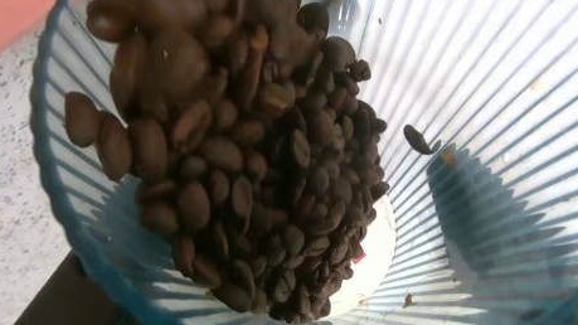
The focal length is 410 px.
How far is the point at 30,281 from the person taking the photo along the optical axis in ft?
0.962

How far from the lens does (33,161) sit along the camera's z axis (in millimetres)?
229

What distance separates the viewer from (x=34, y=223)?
26.1 cm

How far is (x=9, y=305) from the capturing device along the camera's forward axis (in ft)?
0.924

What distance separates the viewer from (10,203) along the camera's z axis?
228 mm

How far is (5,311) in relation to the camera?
280 millimetres

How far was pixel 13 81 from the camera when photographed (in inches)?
7.33

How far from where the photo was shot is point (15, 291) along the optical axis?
27.9 cm
